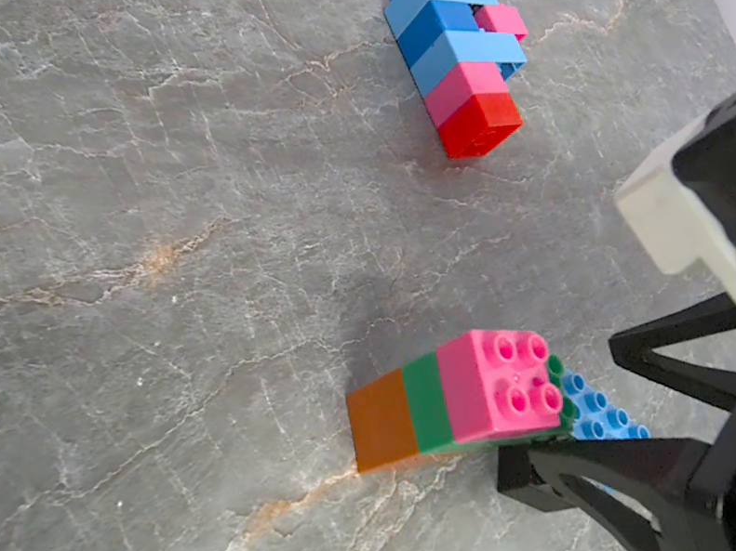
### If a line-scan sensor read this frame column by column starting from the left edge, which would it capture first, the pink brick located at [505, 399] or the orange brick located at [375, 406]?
The orange brick

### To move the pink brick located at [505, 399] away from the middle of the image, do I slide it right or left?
Right

